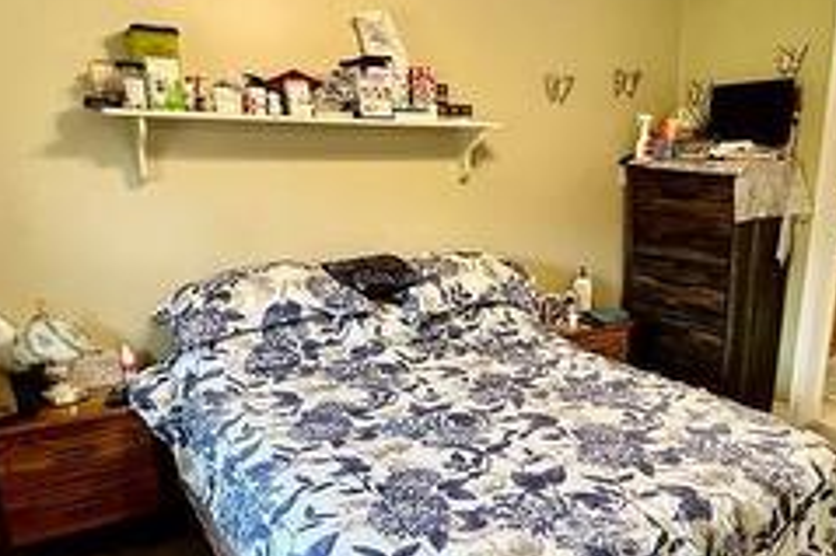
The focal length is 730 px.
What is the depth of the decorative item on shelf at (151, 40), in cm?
245.7
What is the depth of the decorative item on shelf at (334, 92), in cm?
289.8
